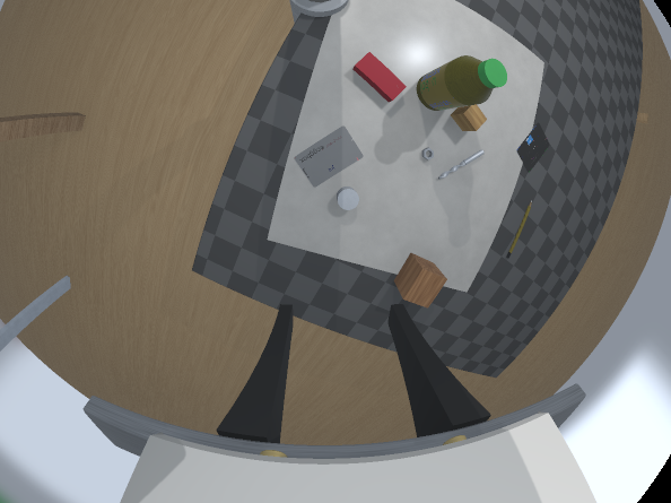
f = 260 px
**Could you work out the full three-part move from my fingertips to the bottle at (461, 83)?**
Head 14.3 cm right, 14.5 cm up and 17.6 cm forward.

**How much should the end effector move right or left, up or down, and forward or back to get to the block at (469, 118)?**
Approximately 20.2 cm right, 12.1 cm up and 25.4 cm forward.

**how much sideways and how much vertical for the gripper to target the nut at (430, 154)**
The offset is 15.9 cm right and 6.2 cm up.

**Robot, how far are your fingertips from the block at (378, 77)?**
32.5 cm.

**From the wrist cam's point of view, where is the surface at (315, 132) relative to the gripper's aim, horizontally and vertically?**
The move is 1.3 cm left and 8.3 cm up.

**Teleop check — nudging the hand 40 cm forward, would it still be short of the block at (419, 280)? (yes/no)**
no

